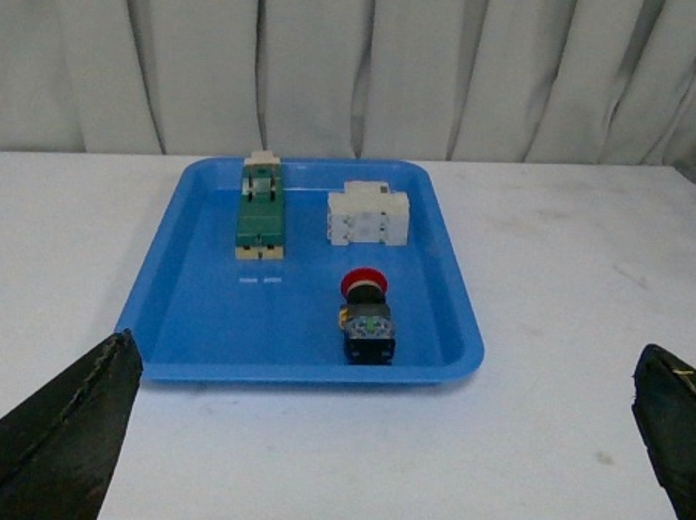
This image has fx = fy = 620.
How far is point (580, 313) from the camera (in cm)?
51.0
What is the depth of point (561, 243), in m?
0.600
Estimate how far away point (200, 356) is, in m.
0.457
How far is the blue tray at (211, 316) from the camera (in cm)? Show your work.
Physical span ≈ 25.7 cm
Edge pixels: (142, 269), (460, 273)
Span in the image = √((460 − 142)² + (273 − 269)²) = 318 px
Distance from the camera = focal length × physical span ÷ span in the image = 620 × 25.7 ÷ 318 = 50.1 cm
